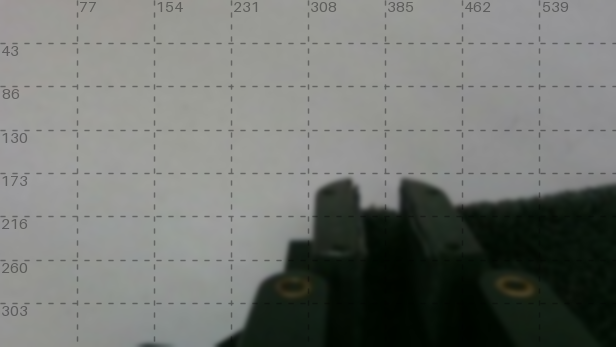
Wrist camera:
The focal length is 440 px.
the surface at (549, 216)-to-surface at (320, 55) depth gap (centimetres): 5.5
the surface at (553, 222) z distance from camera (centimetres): 9.8
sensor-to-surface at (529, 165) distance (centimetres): 13.2
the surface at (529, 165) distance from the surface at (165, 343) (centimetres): 11.5
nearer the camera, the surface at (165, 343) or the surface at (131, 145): surface at (165, 343)
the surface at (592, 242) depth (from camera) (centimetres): 9.6
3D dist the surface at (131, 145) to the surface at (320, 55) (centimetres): 6.8
